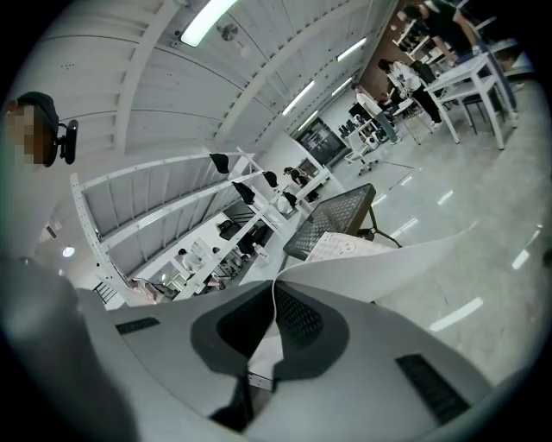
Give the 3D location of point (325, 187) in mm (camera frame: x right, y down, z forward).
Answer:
(1373, -859, 3478)

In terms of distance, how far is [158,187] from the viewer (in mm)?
863

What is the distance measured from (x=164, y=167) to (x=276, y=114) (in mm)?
3045

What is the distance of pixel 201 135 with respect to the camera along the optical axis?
1758 mm

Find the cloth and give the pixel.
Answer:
(379, 263)

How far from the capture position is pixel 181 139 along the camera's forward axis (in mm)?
1510

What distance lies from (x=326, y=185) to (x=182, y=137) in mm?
3405

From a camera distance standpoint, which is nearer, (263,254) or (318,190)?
(263,254)

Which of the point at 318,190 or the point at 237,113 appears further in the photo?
the point at 318,190

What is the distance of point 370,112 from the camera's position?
5.639 feet

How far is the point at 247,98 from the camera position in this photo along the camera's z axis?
1.638 m

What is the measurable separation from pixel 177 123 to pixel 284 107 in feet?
8.269

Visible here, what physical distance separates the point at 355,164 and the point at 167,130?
392.7 centimetres

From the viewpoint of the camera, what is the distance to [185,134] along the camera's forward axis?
4.892ft

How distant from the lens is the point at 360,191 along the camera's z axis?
74.0cm

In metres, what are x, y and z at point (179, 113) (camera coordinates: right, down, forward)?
(-1.244, -1.347, 1.165)

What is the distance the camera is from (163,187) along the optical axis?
3.021ft
